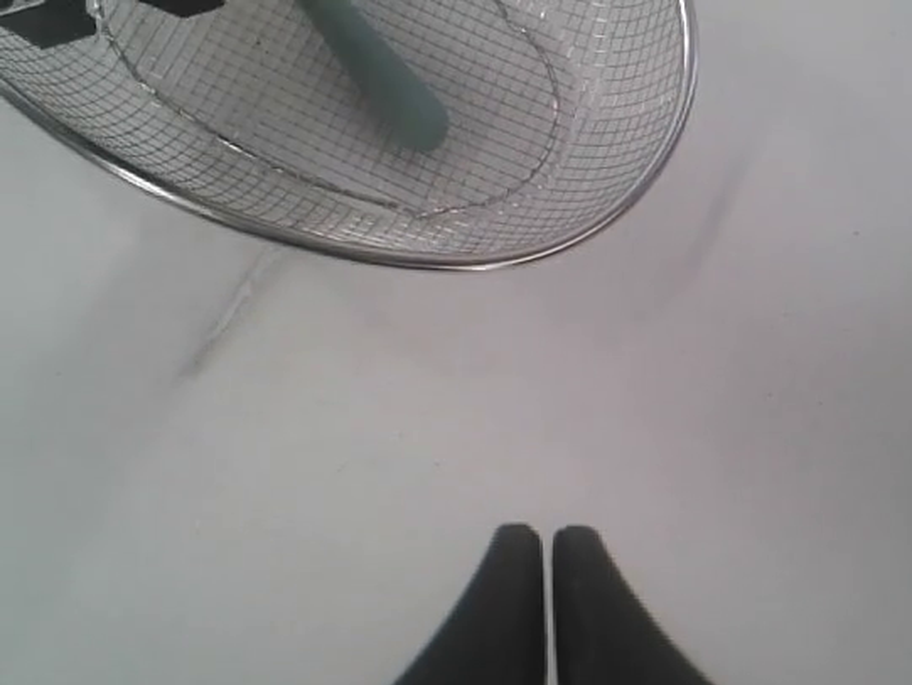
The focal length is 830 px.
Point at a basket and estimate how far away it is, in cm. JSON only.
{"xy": [666, 154], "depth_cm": 31.7}
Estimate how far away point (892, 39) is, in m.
0.42
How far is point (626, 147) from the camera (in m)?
0.35
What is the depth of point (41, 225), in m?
0.35
